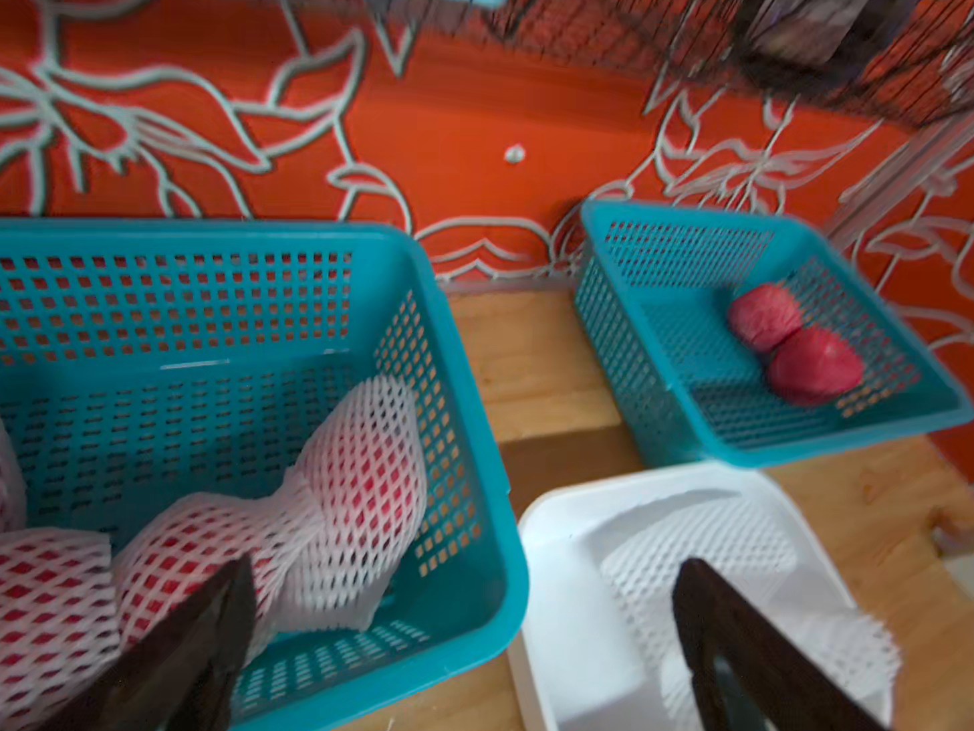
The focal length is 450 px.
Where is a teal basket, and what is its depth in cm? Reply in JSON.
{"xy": [671, 262], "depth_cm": 53.1}
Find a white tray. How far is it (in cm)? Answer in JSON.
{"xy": [587, 685], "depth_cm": 29.0}
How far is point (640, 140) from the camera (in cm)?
44.2
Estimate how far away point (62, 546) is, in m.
0.210
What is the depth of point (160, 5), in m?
0.246
